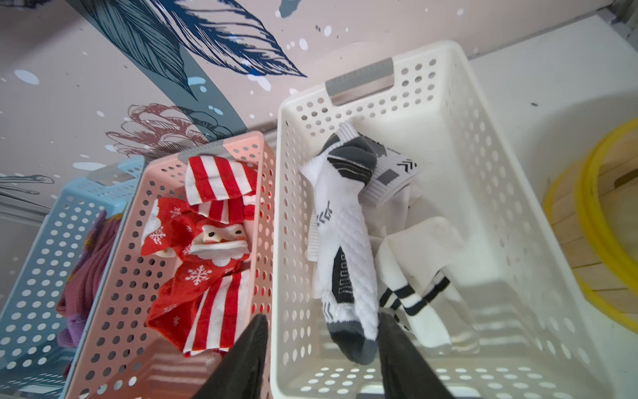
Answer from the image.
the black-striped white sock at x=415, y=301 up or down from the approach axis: down
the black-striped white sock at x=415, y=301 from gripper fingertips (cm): 10.0
